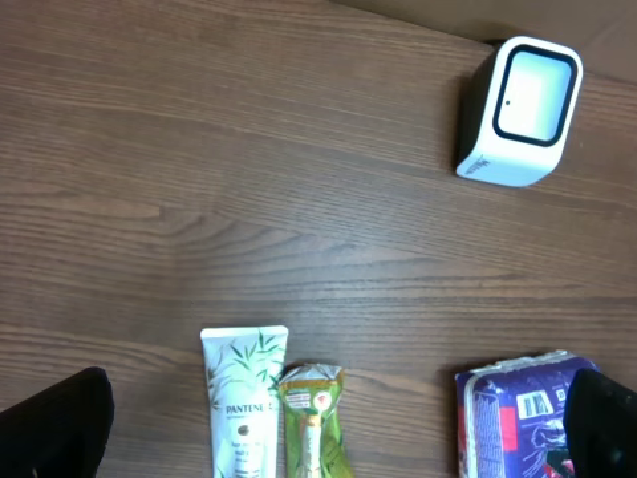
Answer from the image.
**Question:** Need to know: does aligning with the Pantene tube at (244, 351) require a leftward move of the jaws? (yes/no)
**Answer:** Yes.

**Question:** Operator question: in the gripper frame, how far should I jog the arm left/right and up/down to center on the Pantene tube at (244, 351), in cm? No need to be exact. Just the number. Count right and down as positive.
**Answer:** -8, 18

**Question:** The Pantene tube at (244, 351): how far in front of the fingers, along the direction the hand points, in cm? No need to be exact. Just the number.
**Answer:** 23

